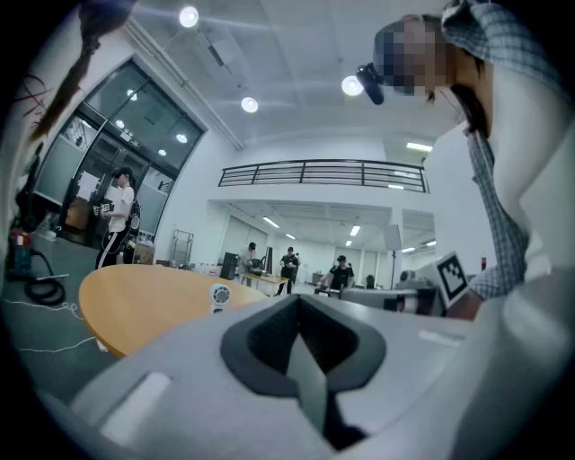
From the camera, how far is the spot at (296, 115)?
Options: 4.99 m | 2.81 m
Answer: 2.81 m
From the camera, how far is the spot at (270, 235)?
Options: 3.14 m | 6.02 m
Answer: 6.02 m
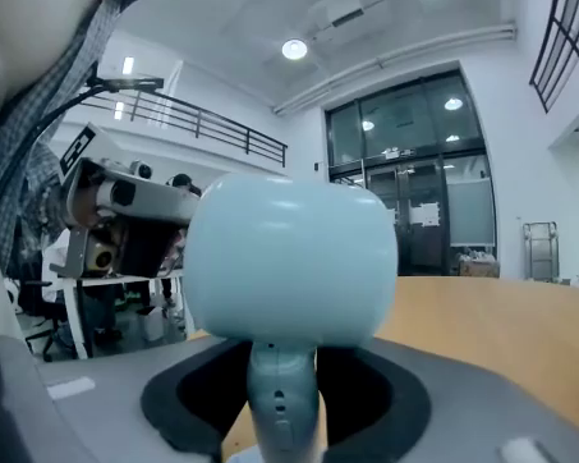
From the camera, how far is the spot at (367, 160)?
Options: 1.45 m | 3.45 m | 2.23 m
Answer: 3.45 m
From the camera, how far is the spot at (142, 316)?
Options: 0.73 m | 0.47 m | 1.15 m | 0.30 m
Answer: 1.15 m
